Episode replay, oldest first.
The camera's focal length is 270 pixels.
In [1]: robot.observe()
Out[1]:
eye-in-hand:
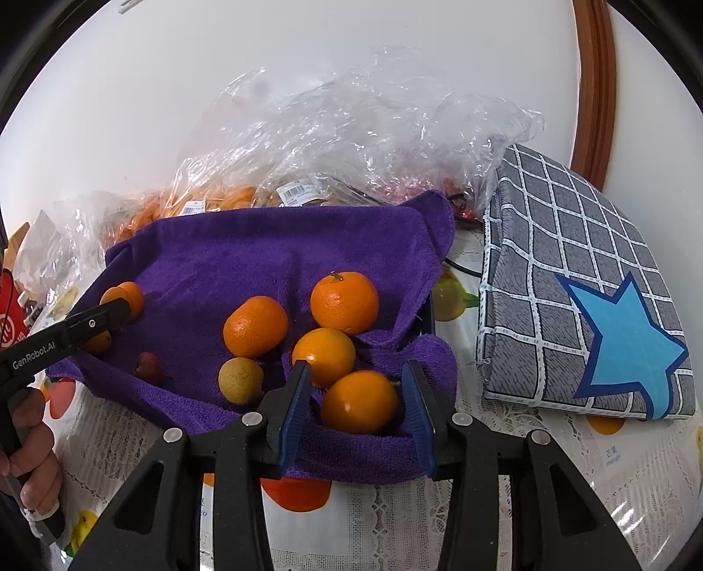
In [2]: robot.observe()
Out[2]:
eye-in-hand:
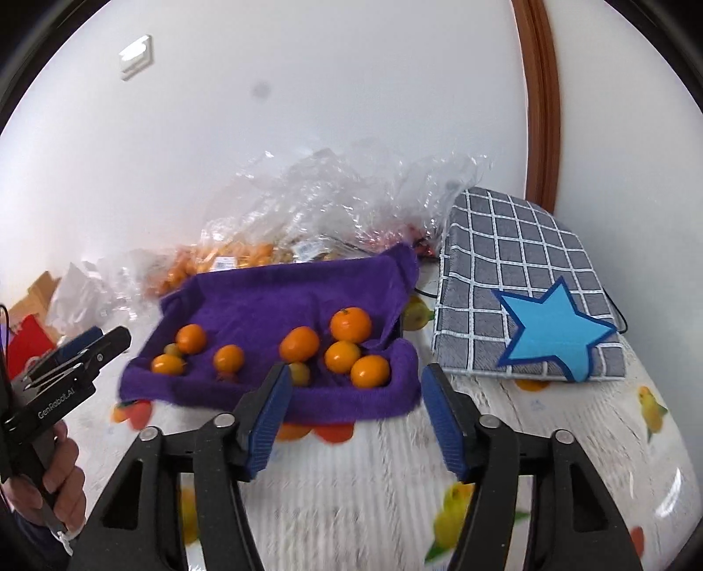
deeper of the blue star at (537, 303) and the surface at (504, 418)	the blue star at (537, 303)
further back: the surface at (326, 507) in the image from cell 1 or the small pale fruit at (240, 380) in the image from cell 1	the small pale fruit at (240, 380) in the image from cell 1
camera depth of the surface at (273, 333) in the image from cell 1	149 mm
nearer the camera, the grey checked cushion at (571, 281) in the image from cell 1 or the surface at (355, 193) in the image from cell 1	the grey checked cushion at (571, 281) in the image from cell 1
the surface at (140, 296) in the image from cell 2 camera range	379 mm
